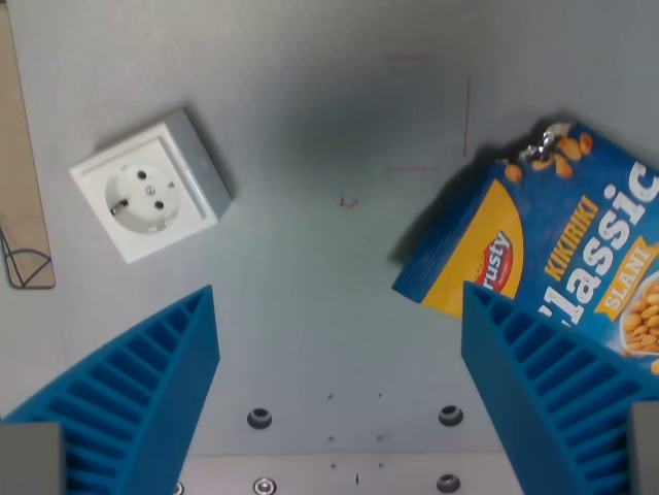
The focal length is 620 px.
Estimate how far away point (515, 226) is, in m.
0.37
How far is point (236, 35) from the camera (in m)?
0.36
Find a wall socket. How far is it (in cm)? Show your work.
Position in the image: (154, 190)
Endpoints: (98, 219), (209, 159)
Span in pixels = √((209 − 98)² + (219 − 159)²) = 126 px
Real span ≈ 7.3 cm
Distance = focal length × real span / span in pixels = 620 × 7.3 / 126 = 35.9 cm
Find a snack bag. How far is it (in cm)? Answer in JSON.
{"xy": [554, 231], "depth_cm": 37.4}
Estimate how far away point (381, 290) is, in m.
0.42
